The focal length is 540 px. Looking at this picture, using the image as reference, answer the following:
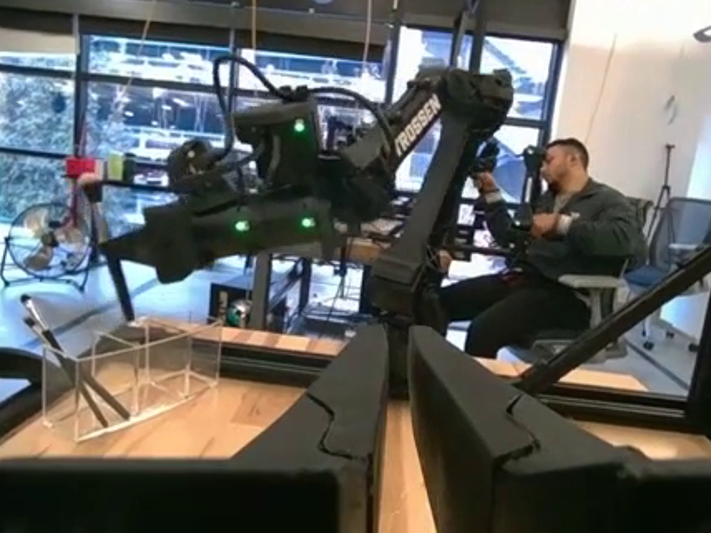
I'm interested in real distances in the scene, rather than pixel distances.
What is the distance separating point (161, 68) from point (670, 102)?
3.77 m

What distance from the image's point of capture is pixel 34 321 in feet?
1.55

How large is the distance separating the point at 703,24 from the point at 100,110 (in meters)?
4.49

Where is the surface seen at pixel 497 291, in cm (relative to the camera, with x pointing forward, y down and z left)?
(220.4, 10.1, -57.9)

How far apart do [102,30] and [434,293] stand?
179.75 inches

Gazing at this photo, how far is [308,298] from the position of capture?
3037 mm

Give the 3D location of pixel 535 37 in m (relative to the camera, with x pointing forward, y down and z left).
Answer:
(3.967, -1.704, -1.339)

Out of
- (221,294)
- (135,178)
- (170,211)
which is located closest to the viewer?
(170,211)

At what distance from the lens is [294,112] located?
1.474 feet

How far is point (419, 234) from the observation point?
62.9cm

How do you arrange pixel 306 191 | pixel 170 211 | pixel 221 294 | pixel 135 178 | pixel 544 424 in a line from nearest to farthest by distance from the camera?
pixel 544 424 → pixel 170 211 → pixel 306 191 → pixel 221 294 → pixel 135 178

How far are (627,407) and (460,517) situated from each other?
67.1 centimetres

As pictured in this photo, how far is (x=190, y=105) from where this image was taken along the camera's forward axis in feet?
13.86

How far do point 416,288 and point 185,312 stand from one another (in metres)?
3.10

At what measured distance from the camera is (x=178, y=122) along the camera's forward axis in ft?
13.94

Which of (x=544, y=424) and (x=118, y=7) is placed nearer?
(x=544, y=424)

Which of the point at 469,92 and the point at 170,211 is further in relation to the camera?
the point at 469,92

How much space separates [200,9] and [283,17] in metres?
0.66

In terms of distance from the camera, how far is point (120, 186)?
3919mm

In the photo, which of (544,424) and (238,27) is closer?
(544,424)

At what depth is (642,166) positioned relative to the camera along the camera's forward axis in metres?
3.77

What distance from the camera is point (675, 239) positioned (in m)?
3.58

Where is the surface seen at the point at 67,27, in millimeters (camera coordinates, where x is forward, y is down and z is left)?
(4221, -1914, 2306)
